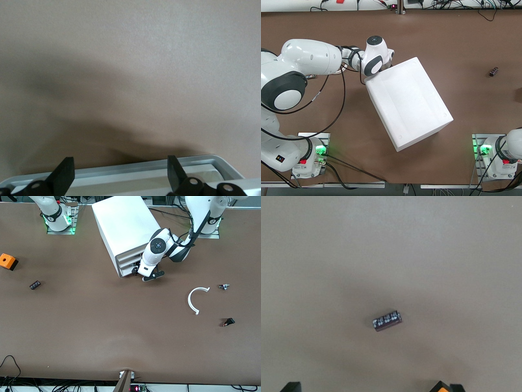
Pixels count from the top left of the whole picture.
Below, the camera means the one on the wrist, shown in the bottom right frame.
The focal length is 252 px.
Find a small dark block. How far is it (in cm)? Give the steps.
Pixel: (386, 320)
Edge pixels: (373, 326), (400, 315)
Size in pixels = √((400 − 373)² + (326 − 315)²) = 29 px
Physical size ≈ 6.4 cm
Distance from the camera = focal length × physical size ÷ size in pixels = 252 × 6.4 ÷ 29 = 55.6 cm
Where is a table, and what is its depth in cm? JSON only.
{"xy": [373, 389], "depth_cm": 62.8}
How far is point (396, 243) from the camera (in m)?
0.55
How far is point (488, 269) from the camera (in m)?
0.56
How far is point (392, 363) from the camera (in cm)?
61.2
